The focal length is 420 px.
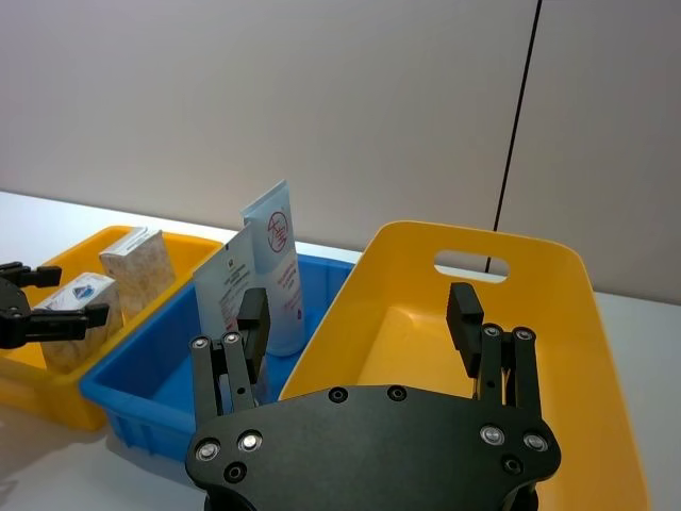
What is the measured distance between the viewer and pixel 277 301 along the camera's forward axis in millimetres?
391

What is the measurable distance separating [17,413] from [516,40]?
2.021 feet

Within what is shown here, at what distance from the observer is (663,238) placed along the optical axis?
1.643 ft

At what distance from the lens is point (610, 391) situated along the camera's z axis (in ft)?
0.86

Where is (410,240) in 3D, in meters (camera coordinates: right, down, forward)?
(0.071, -0.014, 0.439)

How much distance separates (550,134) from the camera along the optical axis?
0.48 meters

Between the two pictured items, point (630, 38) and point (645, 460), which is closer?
point (645, 460)

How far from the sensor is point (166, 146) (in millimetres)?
658

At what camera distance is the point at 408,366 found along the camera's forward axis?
431 mm

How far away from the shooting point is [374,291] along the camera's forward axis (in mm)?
448

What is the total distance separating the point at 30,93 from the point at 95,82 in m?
0.15

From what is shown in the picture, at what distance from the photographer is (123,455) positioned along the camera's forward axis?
0.35m

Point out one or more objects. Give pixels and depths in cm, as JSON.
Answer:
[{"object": "large yellow bin", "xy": [596, 351], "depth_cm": 30.0}]

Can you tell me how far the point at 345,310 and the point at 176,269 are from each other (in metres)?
0.28

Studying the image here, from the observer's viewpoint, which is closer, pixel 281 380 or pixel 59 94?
pixel 281 380

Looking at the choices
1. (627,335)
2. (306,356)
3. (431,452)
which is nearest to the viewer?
(431,452)

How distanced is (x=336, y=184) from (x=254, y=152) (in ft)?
0.43

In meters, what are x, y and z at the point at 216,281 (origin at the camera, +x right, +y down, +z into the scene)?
(-0.084, 0.019, 0.279)
